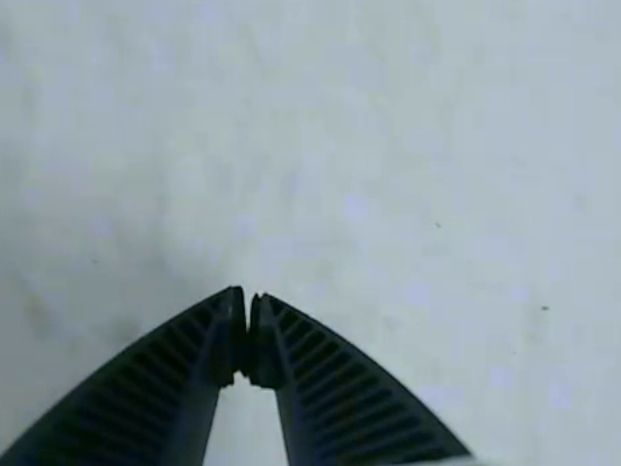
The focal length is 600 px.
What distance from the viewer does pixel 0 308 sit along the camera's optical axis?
5.03 inches

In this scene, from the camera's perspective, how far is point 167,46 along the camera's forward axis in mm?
136

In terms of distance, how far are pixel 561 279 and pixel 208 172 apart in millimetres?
89

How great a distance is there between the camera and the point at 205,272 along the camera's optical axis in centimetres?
13.5

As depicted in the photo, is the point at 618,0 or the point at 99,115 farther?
the point at 618,0

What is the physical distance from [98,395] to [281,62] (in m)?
0.08

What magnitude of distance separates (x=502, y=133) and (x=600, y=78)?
3.0 cm

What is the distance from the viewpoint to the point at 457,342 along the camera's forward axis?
145 millimetres

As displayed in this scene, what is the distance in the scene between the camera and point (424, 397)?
0.14m

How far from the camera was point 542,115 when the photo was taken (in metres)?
0.15

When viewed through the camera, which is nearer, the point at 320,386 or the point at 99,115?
the point at 320,386

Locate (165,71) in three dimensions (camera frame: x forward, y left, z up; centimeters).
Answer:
(13.5, 3.3, 3.7)

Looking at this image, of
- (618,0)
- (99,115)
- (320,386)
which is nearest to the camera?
(320,386)

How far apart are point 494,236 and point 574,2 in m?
0.06

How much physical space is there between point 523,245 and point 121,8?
0.11 m

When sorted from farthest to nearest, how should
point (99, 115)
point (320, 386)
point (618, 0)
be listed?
point (618, 0) → point (99, 115) → point (320, 386)

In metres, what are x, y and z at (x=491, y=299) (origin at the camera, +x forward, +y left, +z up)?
(0.147, -0.043, -0.016)

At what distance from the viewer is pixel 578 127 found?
15.2 cm

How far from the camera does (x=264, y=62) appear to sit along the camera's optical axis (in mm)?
139

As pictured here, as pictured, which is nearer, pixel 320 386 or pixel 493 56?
pixel 320 386

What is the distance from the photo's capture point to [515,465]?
5.77 inches

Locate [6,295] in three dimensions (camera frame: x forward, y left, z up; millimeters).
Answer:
(128, 65, -13)

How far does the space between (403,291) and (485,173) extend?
0.04 metres
